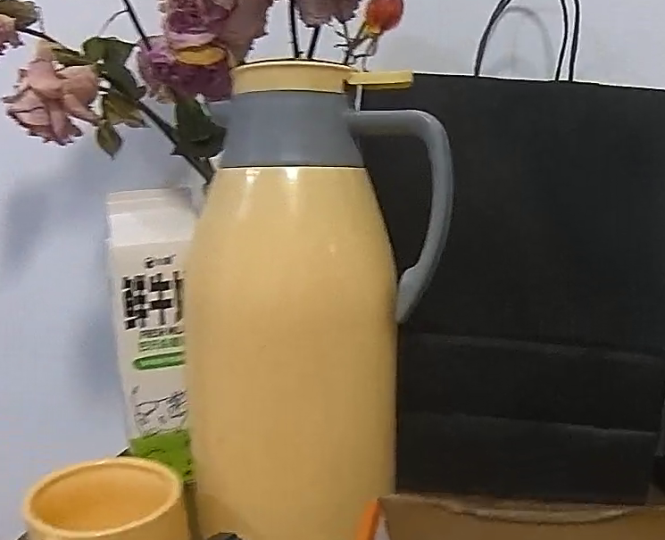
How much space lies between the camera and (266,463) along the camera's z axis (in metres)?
0.384

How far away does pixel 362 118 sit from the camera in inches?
15.50

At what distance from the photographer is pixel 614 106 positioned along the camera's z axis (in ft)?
1.471

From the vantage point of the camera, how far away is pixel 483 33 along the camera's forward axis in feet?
1.833

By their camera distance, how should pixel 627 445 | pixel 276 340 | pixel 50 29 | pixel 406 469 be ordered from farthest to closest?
1. pixel 50 29
2. pixel 406 469
3. pixel 627 445
4. pixel 276 340

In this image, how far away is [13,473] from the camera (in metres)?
0.786

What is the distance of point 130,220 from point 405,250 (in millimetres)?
215

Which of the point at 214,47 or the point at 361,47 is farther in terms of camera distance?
the point at 214,47

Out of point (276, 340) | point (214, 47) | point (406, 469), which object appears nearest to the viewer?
point (276, 340)

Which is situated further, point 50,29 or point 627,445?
point 50,29

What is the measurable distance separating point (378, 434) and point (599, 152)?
25.8cm

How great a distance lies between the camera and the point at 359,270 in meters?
0.390

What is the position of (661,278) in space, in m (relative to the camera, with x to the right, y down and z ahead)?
(0.239, 0.001, 0.447)

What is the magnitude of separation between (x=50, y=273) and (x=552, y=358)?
1.815ft

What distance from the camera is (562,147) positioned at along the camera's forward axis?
0.468m

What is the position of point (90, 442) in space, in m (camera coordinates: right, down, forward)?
(-0.294, 0.191, 0.739)

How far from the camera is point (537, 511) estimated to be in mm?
341

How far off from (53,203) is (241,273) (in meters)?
0.437

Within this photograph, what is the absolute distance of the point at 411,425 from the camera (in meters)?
0.518

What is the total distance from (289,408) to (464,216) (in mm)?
210

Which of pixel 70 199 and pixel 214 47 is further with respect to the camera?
pixel 70 199

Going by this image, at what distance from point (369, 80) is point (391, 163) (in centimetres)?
13.0

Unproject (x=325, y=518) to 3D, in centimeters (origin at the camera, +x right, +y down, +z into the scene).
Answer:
(-0.7, 15.0, 38.9)
